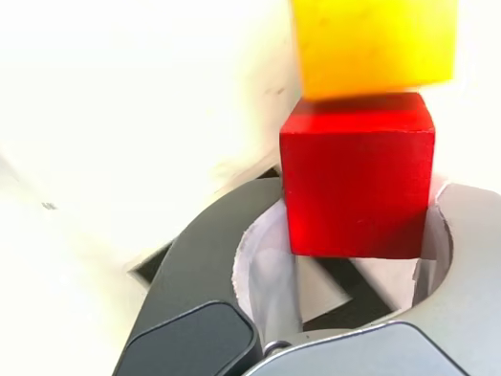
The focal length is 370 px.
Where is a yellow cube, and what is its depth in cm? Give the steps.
Position in the image: (371, 40)
Edge pixels: (296, 44), (455, 44)
Size in the image = 455 - 296 = 159 px
True size ≈ 3.9 cm
Depth = focal length × true size / size in the image = 370 × 3.9 / 159 = 9.1 cm
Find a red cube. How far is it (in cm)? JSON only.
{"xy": [357, 184], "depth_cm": 9.5}
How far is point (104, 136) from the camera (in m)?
0.164
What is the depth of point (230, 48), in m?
0.138
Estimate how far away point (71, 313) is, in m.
0.229
